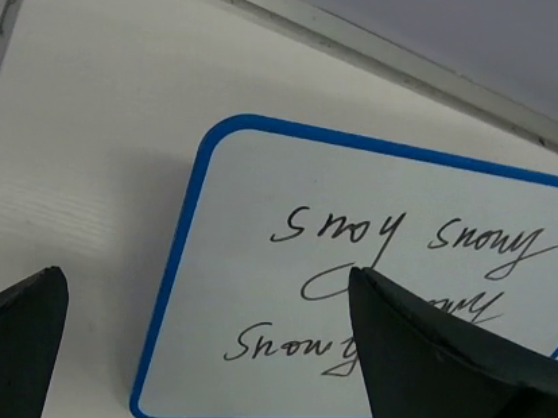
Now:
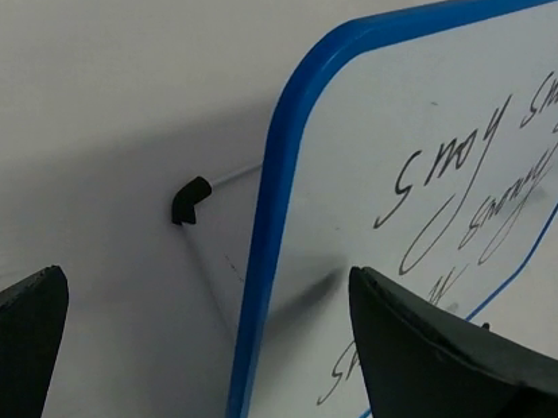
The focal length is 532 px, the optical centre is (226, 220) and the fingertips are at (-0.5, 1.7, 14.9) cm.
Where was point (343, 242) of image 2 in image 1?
[244, 237]
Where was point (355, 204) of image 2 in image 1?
[253, 214]
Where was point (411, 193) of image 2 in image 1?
[304, 234]
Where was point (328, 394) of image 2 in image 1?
[236, 356]
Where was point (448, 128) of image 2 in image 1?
[333, 204]
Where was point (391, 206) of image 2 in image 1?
[286, 233]
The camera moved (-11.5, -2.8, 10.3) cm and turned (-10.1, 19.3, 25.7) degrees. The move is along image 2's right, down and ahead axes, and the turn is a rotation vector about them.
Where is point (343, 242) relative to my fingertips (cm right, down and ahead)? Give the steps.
In image 1: (244, 237)
Lens distortion: small
Without the rotation = (244, 237) rotated by (10.1, -19.3, -25.7) degrees = (49, 175)
Parallax in x = 49 − 343 = -294 px
Pixels from centre = 49 − 226 = -177 px
Depth = (focal length × move right − pixels from centre × move ahead) ÷ parallax = (532 × (-11.5) − (-177) × 10.3) ÷ (-294) = (-6118 − (-1823.1)) ÷ (-294) = -4294.9 ÷ (-294) = 14.6 cm
Right of the camera = (x − centre x) × depth ÷ focal length = (343 − 226) × 14.6 ÷ 532 = 3.2 cm
Down from the camera = (y − centre y) × depth ÷ focal length = (242 − 220) × 14.6 ÷ 532 = 0.6 cm
Offset = (right, down, depth) − fingertips = (3.2, 0.6, 14.6) − (-0.5, 1.7, 14.9) = (3.7, -1.1, -0.3) cm
If I closed now, would that point be between the fingertips? maybe
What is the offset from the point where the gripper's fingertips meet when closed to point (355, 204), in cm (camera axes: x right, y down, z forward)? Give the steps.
In image 1: (253, 214)
Lens distortion: small
Without the rotation = (253, 214) rotated by (10.1, -19.3, -25.7) degrees = (46, 149)
Parallax in x = 46 − 355 = -309 px
Pixels from centre = 46 − 226 = -180 px
Depth = (focal length × move right − pixels from centre × move ahead) ÷ parallax = (532 × (-11.5) − (-180) × 10.3) ÷ (-309) = (-6118 − (-1854)) ÷ (-309) = -4264 ÷ (-309) = 13.8 cm
Right of the camera = (x − centre x) × depth ÷ focal length = (355 − 226) × 13.8 ÷ 532 = 3.3 cm
Down from the camera = (y − centre y) × depth ÷ focal length = (204 − 220) × 13.8 ÷ 532 = -0.4 cm
Offset = (right, down, depth) − fingertips = (3.3, -0.4, 13.8) − (-0.5, 1.7, 14.9) = (3.8, -2.1, -1.1) cm
If I closed now, would that point be between the fingertips? no
